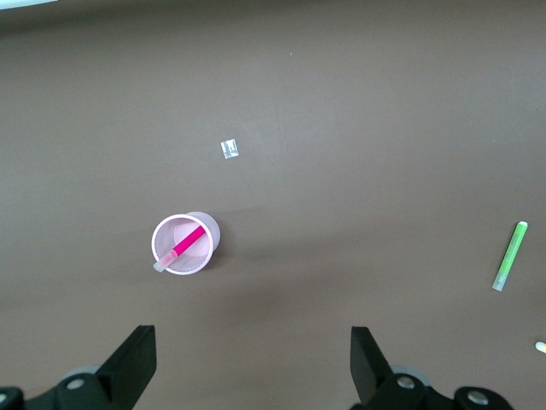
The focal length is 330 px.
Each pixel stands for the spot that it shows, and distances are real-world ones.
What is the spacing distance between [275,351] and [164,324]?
0.206 m

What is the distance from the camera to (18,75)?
532 millimetres

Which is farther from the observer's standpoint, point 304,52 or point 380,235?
point 380,235

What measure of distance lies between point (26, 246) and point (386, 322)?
2.123 ft

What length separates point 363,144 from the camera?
561 millimetres

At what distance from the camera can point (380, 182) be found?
22.43 inches

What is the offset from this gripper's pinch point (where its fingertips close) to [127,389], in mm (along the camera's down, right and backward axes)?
(5, -45, 42)

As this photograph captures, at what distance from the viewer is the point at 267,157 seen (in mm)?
559

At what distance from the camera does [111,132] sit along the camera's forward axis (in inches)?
21.55

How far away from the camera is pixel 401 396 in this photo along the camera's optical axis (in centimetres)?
9.7

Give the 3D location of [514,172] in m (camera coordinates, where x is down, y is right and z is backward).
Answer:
(-0.064, 0.419, -0.573)

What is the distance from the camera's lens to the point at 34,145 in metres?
0.546

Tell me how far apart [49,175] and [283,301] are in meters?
0.456

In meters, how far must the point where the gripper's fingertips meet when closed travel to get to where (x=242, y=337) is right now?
0.468

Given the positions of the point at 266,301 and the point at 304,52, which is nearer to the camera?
the point at 304,52

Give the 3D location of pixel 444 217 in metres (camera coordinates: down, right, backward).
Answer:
(0.015, 0.297, -0.580)

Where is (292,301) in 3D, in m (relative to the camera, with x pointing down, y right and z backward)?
(0.167, 0.030, -0.591)

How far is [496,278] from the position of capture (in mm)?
596

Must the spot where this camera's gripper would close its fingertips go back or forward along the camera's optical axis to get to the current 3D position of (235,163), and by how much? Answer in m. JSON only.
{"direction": "forward", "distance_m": 0.395}

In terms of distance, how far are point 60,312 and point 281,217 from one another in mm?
426

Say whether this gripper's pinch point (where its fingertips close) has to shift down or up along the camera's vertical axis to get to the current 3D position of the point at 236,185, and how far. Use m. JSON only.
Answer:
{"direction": "up", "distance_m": 0.101}

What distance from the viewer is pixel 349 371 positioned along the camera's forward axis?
24.04 inches

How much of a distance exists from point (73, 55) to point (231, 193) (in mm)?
337

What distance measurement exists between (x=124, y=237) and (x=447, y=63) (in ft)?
2.042
